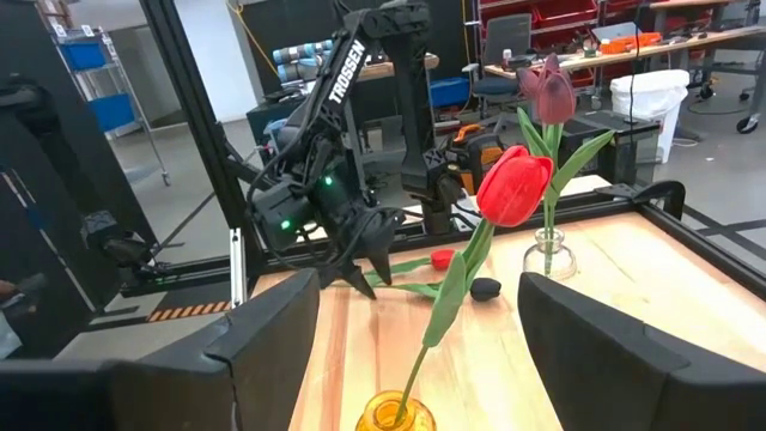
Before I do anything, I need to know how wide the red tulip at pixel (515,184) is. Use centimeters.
Approximately 3.2 centimeters
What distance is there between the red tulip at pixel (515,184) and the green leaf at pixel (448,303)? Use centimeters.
Approximately 8.5 centimeters
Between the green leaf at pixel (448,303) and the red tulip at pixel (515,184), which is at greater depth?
The green leaf
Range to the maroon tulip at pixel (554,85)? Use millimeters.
Approximately 322 millimeters
